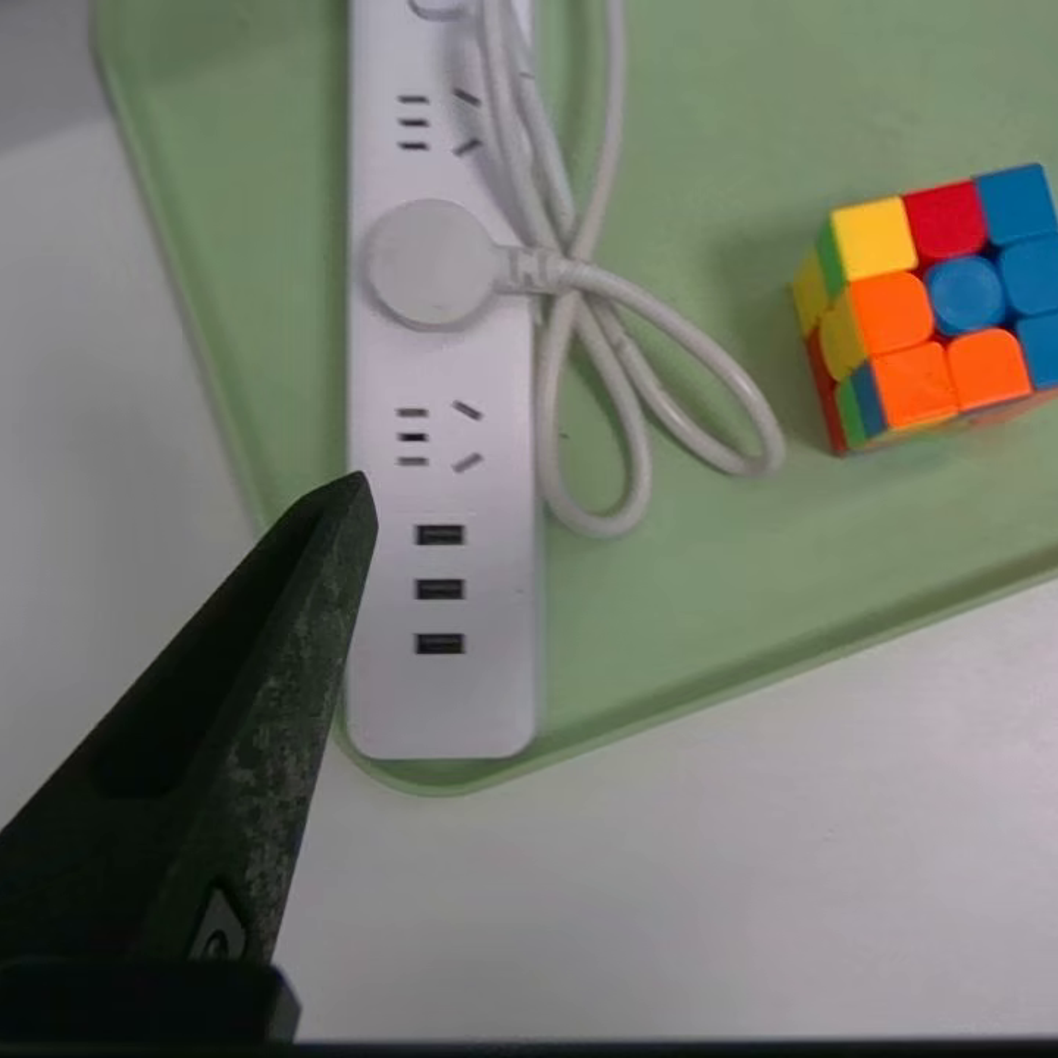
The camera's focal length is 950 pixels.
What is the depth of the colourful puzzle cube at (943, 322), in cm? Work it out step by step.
Physical span ≈ 5.7 cm
Edges: (912, 193), (967, 420)
Span in pixels = √((967 − 912)² + (420 − 193)²) = 234 px
Depth = focal length × physical span ÷ span in pixels = 950 × 5.7 ÷ 234 = 23.1 cm
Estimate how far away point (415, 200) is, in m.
0.234
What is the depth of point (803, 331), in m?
0.280
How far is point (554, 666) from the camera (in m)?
0.275
